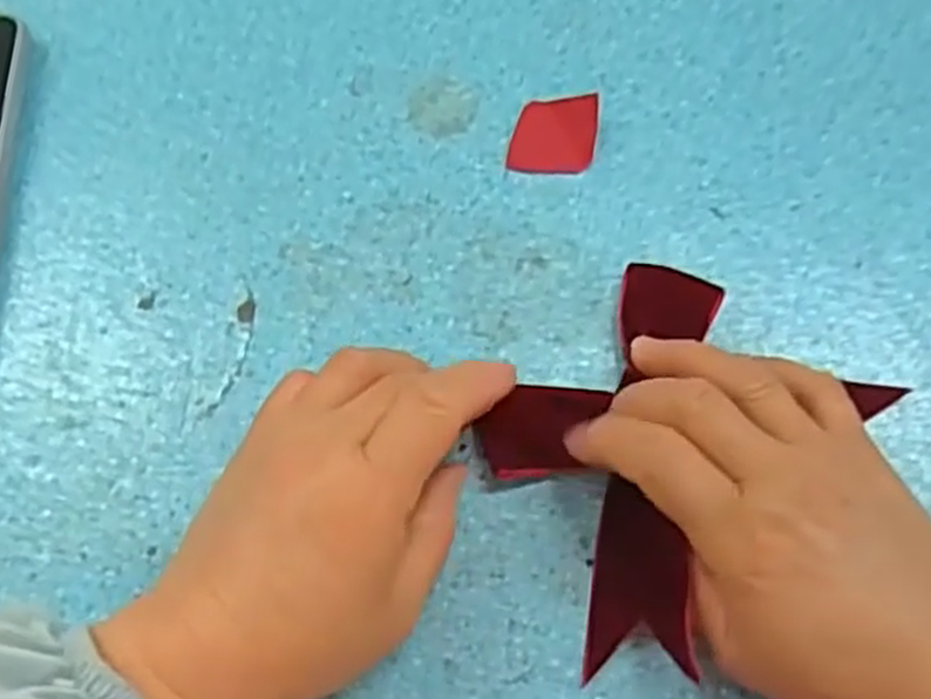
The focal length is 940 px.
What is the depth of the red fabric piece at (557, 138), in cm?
38.2
